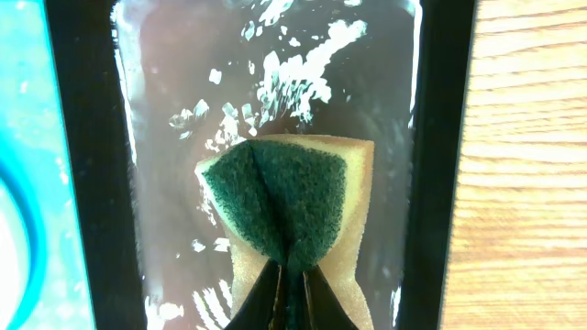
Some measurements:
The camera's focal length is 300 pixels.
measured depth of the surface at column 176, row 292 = 8 in
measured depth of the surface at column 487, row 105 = 7 in
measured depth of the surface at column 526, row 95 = 7 in
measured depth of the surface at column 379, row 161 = 7 in
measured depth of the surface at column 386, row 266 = 8 in
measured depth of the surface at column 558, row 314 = 8 in
